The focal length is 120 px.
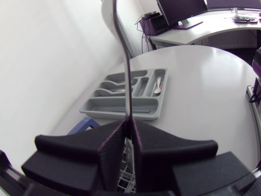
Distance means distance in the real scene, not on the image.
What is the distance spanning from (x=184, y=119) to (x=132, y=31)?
1379mm

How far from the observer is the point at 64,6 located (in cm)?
61.7

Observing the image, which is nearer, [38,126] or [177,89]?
[177,89]

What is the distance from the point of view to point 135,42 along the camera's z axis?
142.7 cm

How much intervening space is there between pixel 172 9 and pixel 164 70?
80.7cm

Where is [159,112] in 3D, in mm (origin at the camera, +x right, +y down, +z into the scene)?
(90, 45, 374)

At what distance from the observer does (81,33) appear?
2.573 ft

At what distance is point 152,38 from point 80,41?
0.746m

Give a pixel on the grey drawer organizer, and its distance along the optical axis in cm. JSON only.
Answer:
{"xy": [101, 103], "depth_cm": 55.7}

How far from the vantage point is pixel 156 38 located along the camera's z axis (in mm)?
1092

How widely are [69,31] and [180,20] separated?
100.0cm

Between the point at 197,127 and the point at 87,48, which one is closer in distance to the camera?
the point at 197,127

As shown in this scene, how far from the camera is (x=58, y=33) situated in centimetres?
62.4

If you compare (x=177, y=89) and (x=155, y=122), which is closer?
(x=155, y=122)

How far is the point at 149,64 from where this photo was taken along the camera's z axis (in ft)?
2.345

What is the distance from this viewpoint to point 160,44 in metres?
1.173

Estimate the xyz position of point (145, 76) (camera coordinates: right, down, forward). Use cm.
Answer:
(6.8, -9.2, 53.4)

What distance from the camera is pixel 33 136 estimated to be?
0.502 meters
